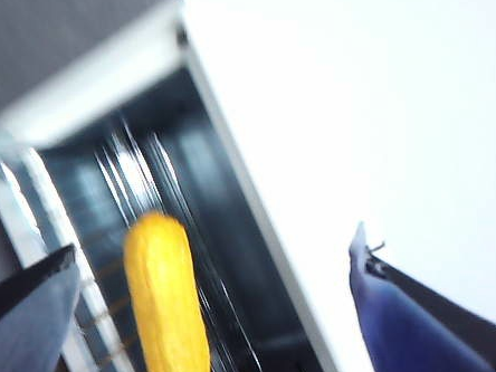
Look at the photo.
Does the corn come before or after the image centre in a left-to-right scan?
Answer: before
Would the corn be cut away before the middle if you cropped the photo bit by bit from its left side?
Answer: yes
